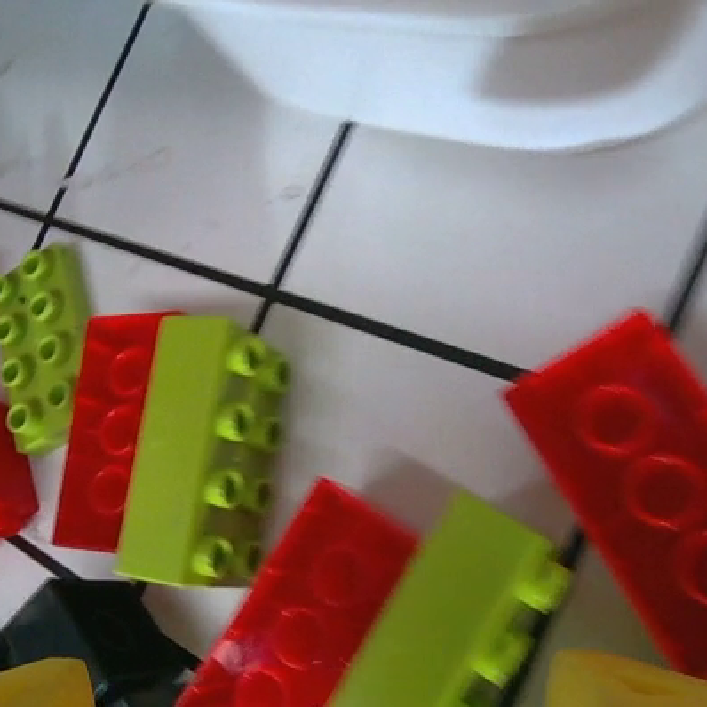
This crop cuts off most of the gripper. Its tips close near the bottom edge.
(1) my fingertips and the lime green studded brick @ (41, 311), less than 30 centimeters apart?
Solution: yes
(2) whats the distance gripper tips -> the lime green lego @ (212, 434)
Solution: roughly 8.1 centimeters
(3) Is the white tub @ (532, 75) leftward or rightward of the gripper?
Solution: Right, no doubt.
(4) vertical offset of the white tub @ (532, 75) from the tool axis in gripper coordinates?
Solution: Go 7.4 centimeters up.
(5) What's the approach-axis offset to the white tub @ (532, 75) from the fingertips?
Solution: About 8.3 centimeters, forward only.
